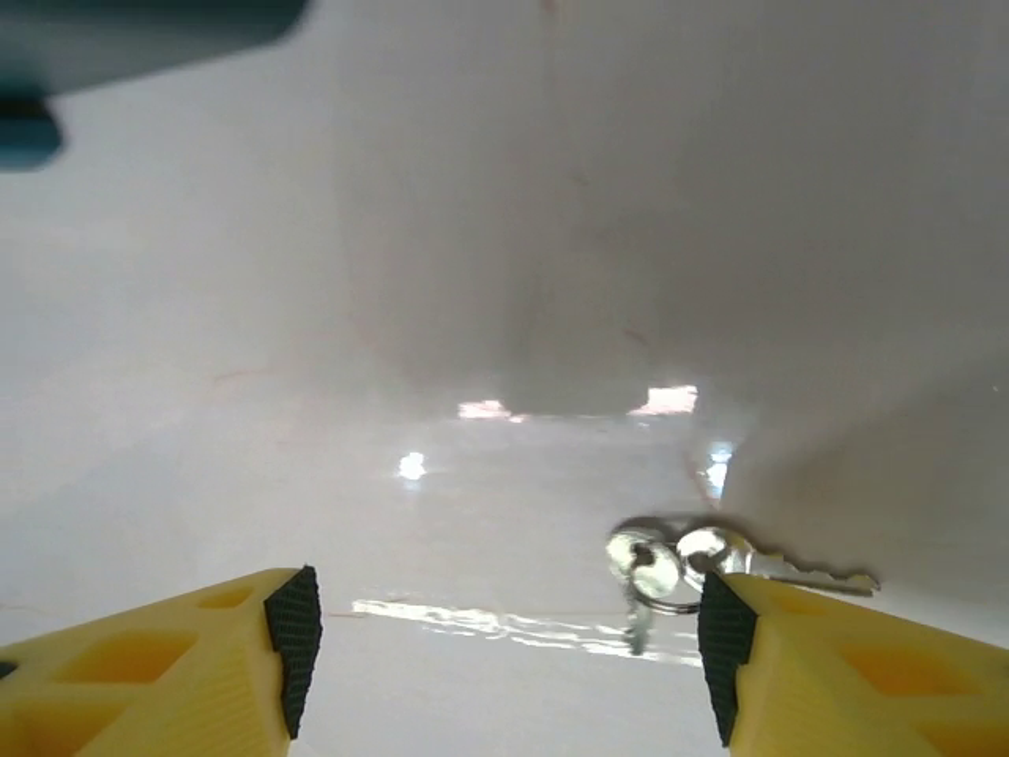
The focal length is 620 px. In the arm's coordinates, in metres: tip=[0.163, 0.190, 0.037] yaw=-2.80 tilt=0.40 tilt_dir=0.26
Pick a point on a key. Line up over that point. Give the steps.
Key: pixel (710, 548)
Going straight down, the gripper lands at: (561, 509)
Gap right in the image ~ 0.026 m
Gap up in the image ~ -0.001 m
Image right, in the arm's axes = (cos(yaw), sin(yaw)) = (cos(-2.80), sin(-2.80)) = (-0.942, -0.335)
Image up, in the arm's axes = (-sin(yaw), cos(yaw)) = (0.335, -0.942)
Move = gap right * image right + gap up * image up = 0.026 * (-0.942, -0.335) + (-0.001) * (0.335, -0.942) = (-0.025, -0.008) m
Goal = tip + move = (0.163, 0.190) + (-0.025, -0.008) = (0.138, 0.182) m
Distance to move = sqrt((-0.025)**2 + (-0.008)**2) = 0.026 m
Lined up already (within 0.02 m)? 0.026 >= 0.02, so no
